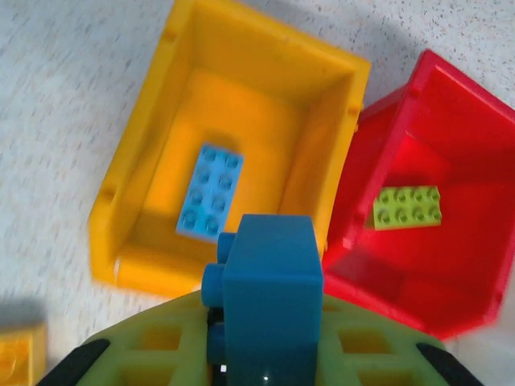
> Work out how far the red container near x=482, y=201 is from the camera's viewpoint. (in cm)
24.0
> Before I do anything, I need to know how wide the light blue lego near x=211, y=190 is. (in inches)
1.2
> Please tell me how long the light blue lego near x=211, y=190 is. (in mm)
66
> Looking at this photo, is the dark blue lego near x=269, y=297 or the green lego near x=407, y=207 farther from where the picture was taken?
green lego
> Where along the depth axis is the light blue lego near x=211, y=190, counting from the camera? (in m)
0.218
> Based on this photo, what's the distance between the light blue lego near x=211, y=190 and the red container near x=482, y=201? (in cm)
20.8
